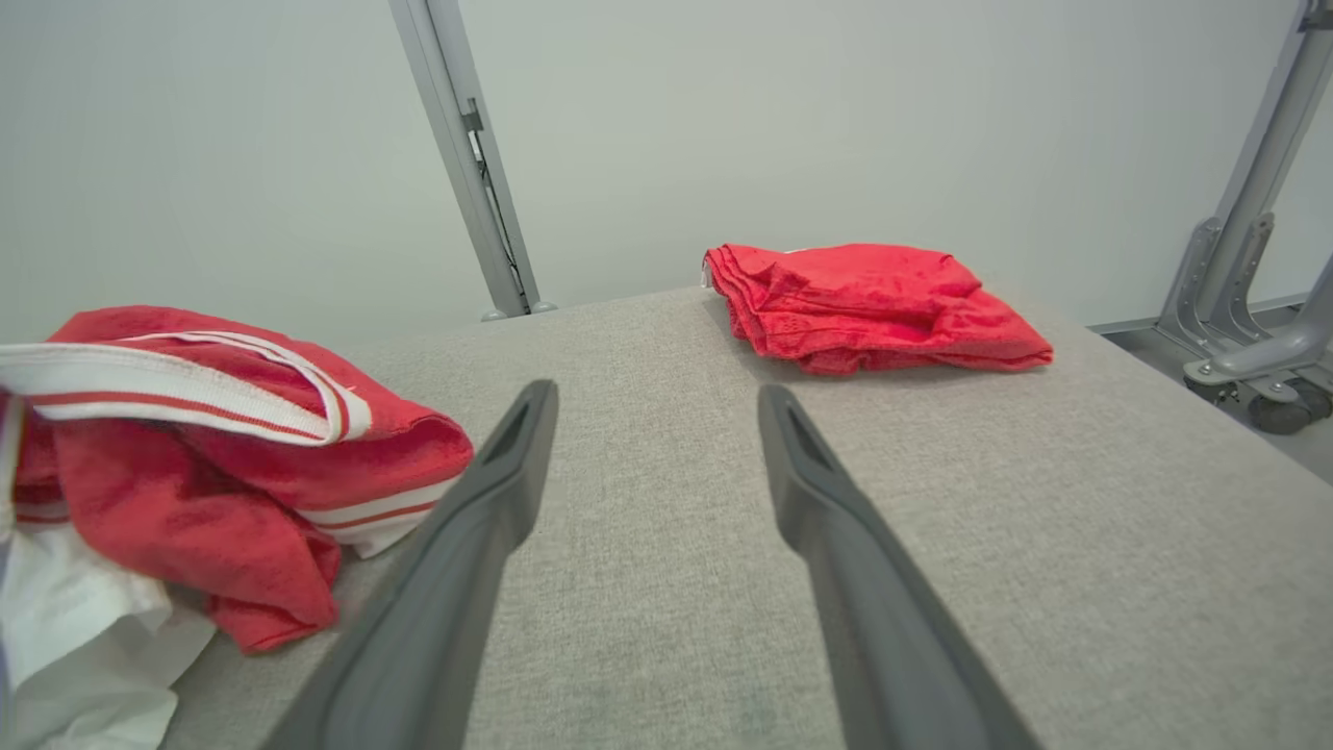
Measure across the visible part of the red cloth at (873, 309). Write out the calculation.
True span ≈ 14.9 cm
Edge pixels: (729, 309), (1011, 309)
Span in pixels = 1011 - 729 = 282 px
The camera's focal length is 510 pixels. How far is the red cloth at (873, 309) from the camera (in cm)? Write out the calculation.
Distance = focal length * true span / span in pixels = 510 * 14.9 / 282 = 26.9 cm
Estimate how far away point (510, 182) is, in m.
0.60
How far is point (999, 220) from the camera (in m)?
0.68
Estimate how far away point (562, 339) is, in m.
0.36
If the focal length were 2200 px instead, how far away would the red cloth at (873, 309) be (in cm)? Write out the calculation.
Distance = focal length * true span / span in pixels = 2200 * 14.9 / 282 = 116.2 cm
